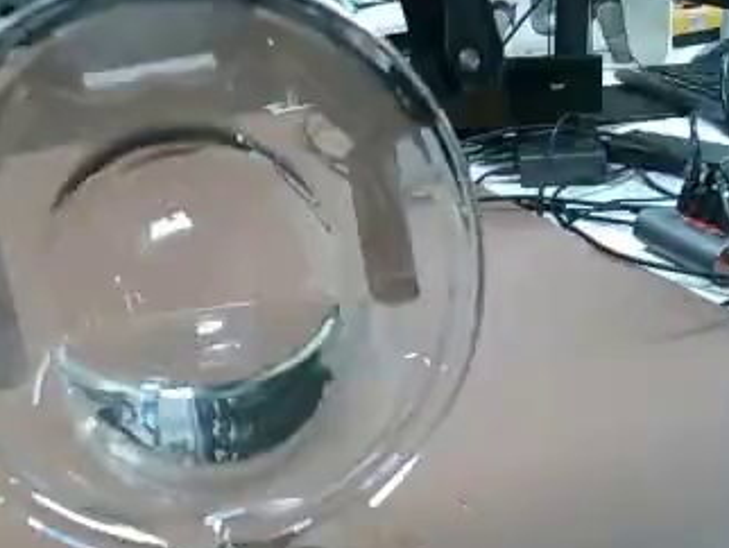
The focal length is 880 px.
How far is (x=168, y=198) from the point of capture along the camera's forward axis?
0.182 m

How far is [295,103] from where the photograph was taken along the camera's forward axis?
0.596 feet

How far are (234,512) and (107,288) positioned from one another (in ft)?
0.172

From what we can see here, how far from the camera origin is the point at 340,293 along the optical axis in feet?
0.606

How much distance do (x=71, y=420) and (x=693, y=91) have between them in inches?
43.64

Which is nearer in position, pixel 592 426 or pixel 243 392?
pixel 243 392

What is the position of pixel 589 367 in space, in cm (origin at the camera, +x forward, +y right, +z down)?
(54.6, 13.9, 5.9)

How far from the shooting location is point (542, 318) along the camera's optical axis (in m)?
0.613

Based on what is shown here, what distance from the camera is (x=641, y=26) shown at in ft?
4.579

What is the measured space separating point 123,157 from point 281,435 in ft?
0.215

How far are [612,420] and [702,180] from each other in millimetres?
288

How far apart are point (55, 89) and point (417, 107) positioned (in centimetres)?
7.1

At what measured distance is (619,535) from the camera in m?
0.401

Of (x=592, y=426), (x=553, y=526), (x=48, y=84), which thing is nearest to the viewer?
(x=48, y=84)

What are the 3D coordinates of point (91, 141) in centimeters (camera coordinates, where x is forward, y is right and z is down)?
(17.6, -5.5, -2.6)

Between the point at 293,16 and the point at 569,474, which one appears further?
the point at 569,474

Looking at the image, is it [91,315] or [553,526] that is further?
[553,526]

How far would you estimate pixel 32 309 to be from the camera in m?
0.171

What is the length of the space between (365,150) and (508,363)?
1.295 ft

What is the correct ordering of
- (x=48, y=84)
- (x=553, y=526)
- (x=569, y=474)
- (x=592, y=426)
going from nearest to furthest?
(x=48, y=84) → (x=553, y=526) → (x=569, y=474) → (x=592, y=426)

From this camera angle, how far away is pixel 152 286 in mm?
180

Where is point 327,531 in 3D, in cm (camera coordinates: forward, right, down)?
(41.5, -1.8, 12.4)

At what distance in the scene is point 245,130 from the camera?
184mm
